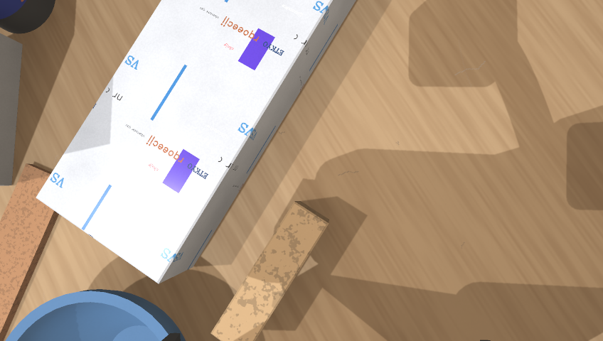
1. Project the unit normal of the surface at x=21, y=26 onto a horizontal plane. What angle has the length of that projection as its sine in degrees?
90°
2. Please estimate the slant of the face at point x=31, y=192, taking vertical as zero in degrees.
90°
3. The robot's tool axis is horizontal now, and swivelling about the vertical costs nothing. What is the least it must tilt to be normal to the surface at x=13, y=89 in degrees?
0°
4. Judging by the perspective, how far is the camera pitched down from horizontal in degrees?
82°
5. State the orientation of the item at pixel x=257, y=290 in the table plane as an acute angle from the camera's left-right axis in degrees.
57°
